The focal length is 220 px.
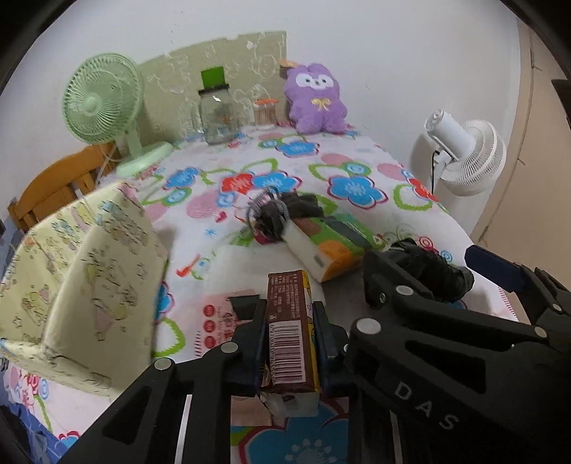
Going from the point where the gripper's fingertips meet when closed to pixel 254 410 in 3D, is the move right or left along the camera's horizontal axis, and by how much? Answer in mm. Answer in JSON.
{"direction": "left", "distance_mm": 20}

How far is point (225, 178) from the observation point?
12.53 inches

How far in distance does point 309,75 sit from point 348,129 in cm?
17.1

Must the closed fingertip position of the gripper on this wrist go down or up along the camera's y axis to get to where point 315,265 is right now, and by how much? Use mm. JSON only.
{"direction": "up", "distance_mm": 24}

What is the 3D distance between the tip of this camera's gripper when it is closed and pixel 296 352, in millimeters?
50

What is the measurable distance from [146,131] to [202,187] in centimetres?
43.7

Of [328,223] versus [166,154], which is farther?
[166,154]

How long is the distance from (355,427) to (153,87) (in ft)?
2.403

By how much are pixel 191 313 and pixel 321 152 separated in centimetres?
33.8

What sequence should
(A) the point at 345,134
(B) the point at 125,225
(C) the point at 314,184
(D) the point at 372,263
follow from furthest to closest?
(A) the point at 345,134, (C) the point at 314,184, (B) the point at 125,225, (D) the point at 372,263

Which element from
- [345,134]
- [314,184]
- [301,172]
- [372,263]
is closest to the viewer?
[372,263]

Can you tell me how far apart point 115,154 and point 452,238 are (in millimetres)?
848

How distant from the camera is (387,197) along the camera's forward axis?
0.262 meters

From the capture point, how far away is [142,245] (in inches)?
6.01

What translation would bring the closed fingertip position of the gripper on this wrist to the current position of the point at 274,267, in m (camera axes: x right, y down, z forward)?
(-0.010, -0.021, 0.033)

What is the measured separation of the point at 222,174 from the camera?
0.331m

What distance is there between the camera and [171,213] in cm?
26.8

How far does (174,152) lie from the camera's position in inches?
18.07

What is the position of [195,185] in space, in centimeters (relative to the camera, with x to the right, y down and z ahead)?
(-14.6, -10.1, 31.5)

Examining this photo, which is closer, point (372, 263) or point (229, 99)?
point (372, 263)

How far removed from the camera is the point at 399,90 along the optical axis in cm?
48.4

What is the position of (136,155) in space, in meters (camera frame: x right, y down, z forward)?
(-0.387, -0.240, 0.426)

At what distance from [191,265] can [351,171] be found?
26.2cm

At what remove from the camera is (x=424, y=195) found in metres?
0.267

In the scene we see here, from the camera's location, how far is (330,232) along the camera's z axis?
0.540 feet

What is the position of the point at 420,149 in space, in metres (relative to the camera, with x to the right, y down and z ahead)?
(0.488, -0.369, 0.637)

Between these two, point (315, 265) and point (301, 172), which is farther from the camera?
point (301, 172)
